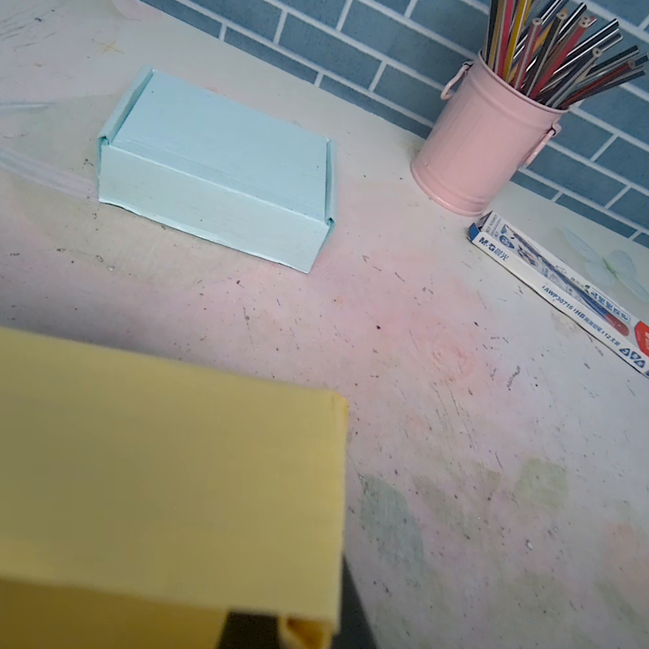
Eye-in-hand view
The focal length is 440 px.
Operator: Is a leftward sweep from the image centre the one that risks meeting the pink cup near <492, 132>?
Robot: no
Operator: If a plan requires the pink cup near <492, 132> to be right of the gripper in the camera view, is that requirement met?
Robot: yes
